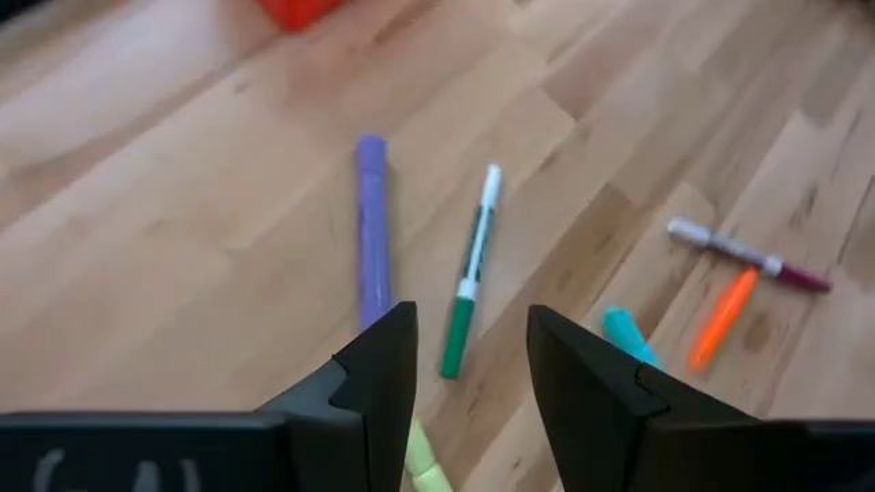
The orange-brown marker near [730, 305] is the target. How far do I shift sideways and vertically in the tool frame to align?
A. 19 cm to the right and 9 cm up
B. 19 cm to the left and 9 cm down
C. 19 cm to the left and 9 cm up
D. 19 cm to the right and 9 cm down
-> D
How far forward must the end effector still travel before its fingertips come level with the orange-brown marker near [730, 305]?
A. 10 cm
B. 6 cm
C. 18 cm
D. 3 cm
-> C
